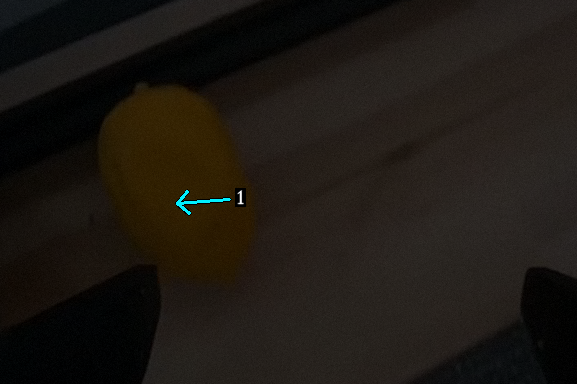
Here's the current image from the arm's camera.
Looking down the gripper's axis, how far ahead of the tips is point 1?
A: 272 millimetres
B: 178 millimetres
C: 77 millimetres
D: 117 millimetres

C

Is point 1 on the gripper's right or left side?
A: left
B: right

A

